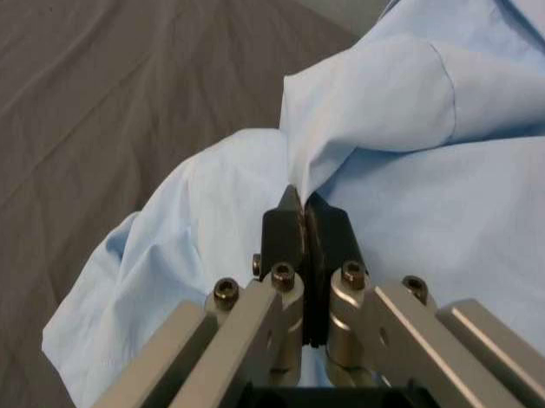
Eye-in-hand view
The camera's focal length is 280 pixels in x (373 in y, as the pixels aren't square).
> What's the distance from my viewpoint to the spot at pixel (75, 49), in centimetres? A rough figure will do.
31 centimetres
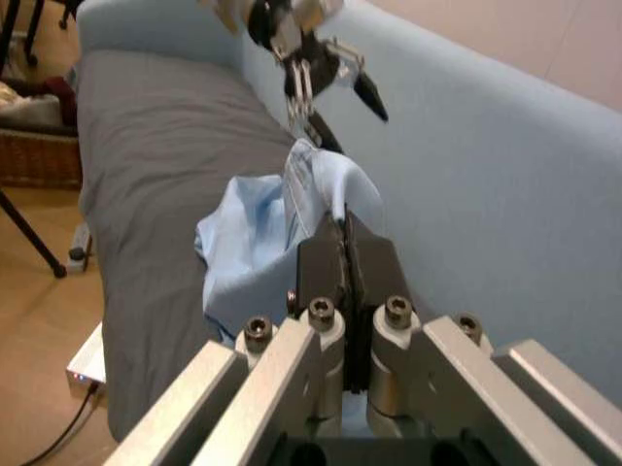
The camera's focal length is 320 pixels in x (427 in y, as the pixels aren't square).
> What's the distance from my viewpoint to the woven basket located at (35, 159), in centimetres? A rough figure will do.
121 centimetres
